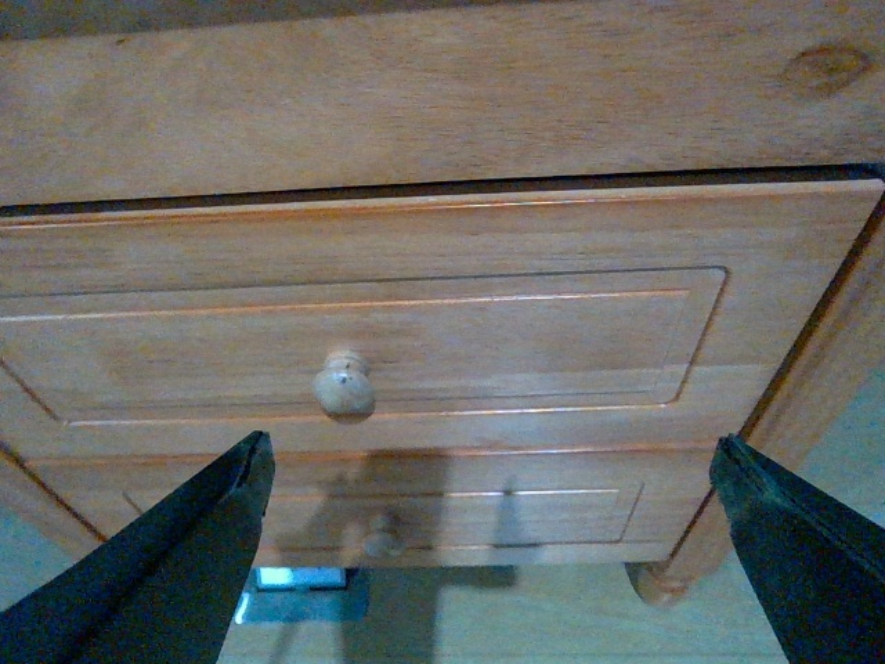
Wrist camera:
Prompt: how far the drawer located at (526, 334) from gripper fingers
Response: 12.9 centimeters.

Prompt: For alignment with the knob located at (342, 388), what lateral step should the arm take?
Response: Left: 5.2 centimeters.

Prompt: After a 20 centimeters push forward along its pointing axis, is the end effector still shy of the knob located at (342, 388)?
Response: Nope.

